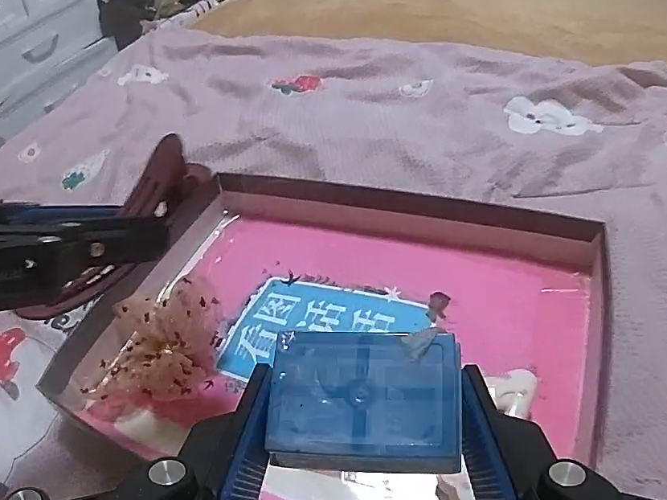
Query: Teleop here, how wide is the blue case so I can set the jaws in centimeters?
Result: About 4.2 cm.
Query: Quick one: depth of the blue case in centimeters?
Result: I'd estimate 10.3 cm.
